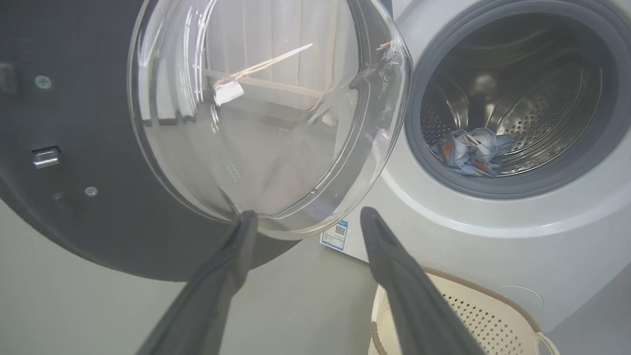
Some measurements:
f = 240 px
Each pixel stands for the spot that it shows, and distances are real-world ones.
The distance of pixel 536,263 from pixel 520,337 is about 14.5 centimeters.
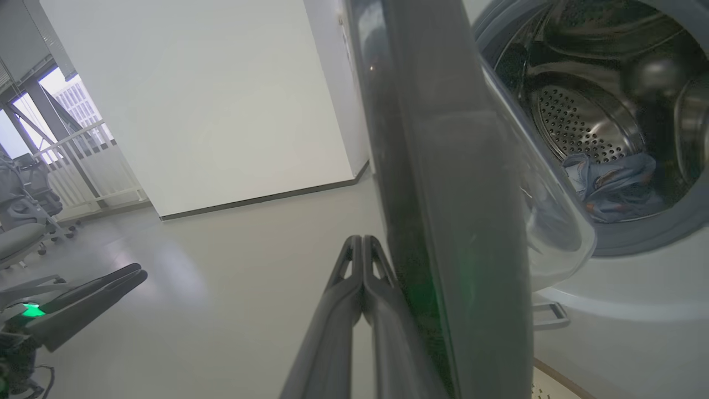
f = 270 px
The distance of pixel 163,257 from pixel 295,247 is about 95.3 centimeters.
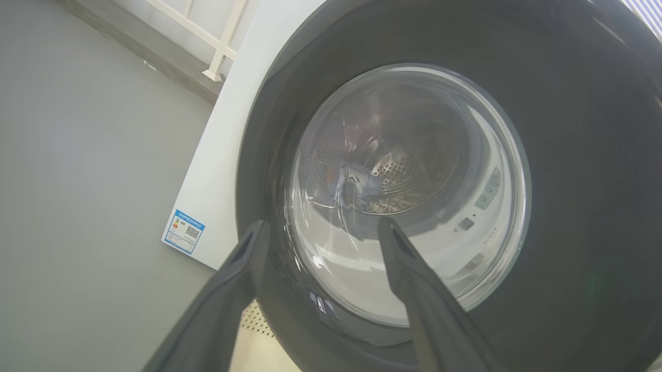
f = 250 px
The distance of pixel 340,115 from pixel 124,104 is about 89.5 centimeters.
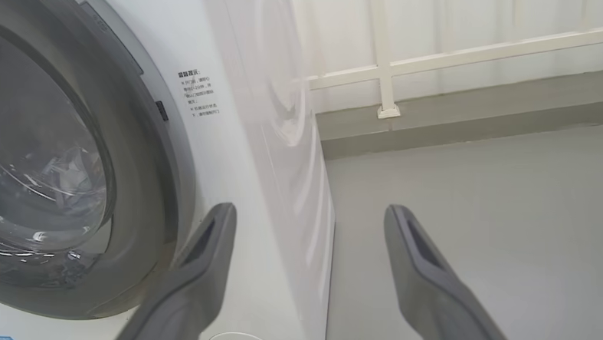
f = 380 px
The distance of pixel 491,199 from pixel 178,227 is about 78.2 centimeters.
